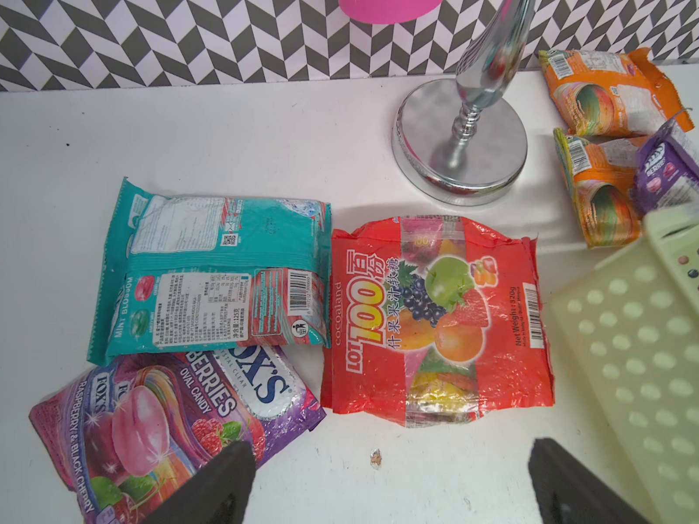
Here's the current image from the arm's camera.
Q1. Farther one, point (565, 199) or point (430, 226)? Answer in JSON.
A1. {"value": "point (565, 199)"}

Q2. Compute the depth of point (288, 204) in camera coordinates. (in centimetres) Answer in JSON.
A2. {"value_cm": 27.4}

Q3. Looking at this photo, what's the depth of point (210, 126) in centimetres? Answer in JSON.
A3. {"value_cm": 33.7}

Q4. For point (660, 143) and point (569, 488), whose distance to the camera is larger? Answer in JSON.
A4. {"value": "point (660, 143)"}

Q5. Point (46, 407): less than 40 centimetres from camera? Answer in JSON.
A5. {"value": true}

